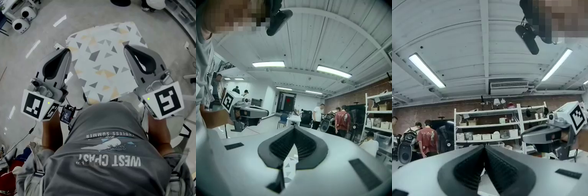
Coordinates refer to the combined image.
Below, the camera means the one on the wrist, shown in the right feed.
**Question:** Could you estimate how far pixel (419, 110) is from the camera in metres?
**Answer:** 2.90 m.

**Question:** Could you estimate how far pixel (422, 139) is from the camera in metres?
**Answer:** 1.29 m.

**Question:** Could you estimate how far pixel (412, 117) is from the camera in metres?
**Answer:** 2.73 m.

